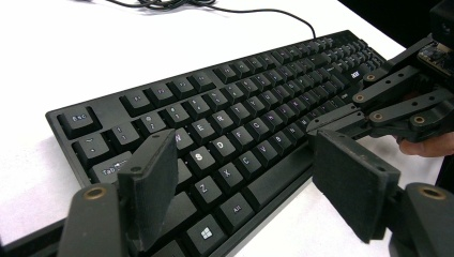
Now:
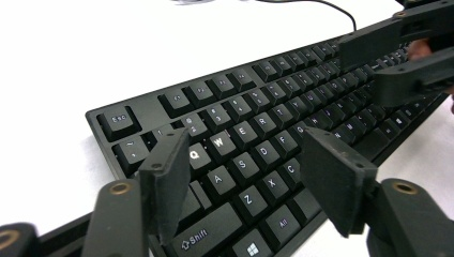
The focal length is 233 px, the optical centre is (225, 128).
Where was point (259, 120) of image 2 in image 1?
[217, 117]
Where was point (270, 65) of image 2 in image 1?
[230, 68]
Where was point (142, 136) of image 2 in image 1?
[103, 134]
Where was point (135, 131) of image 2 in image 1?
[96, 129]
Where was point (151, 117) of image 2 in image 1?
[112, 116]
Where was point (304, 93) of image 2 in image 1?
[262, 93]
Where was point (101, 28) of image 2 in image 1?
[66, 36]
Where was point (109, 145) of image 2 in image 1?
[69, 142]
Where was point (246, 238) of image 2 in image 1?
[200, 223]
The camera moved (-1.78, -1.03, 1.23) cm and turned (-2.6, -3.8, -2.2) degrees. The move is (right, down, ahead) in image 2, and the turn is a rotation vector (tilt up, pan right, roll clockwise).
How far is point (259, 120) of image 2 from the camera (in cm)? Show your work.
In image 1: (217, 117)
Lens distortion: small
Without the rotation = (217, 117) rotated by (2.6, 3.8, 2.2) degrees = (233, 106)
Shift in x = 233 - 259 = -26 px
Pixels from centre = 233 - 225 = 8 px
Depth = (focal length × move right - pixels from centre × move ahead) / shift = (233 × (-1.78) - 8 × 1.23) / (-26) = (-414.74 - 9.84) / (-26) = -424.58 / (-26) = 16.3 cm
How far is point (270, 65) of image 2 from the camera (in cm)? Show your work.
In image 1: (230, 68)
Lens distortion: small
Without the rotation = (230, 68) rotated by (2.6, 3.8, 2.2) degrees = (248, 57)
Shift in x = 248 - 270 = -22 px
Pixels from centre = 248 - 225 = 23 px
Depth = (focal length × move right - pixels from centre × move ahead) / shift = (233 × (-1.78) - 23 × 1.23) / (-22) = (-414.74 - 28.29) / (-22) = -443.03 / (-22) = 20.1 cm
